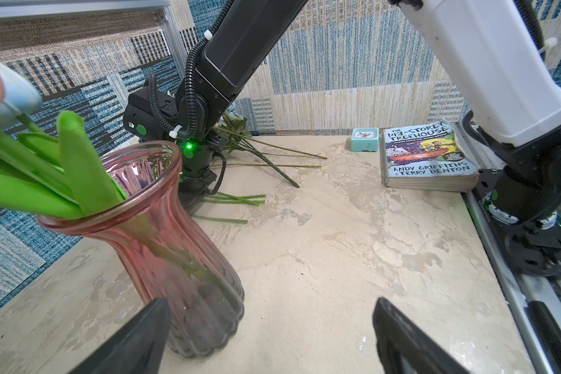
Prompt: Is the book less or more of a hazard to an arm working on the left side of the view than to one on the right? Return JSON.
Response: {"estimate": "less"}

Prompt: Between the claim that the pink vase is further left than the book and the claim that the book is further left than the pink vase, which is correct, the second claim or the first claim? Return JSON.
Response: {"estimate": "the first claim"}

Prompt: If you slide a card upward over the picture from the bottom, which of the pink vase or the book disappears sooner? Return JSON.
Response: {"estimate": "the pink vase"}

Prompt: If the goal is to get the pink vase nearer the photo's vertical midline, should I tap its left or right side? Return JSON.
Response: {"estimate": "left"}

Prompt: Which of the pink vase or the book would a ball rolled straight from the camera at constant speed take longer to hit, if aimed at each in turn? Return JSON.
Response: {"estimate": "the book"}

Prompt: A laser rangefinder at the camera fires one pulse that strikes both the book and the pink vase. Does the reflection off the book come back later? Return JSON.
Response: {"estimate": "yes"}

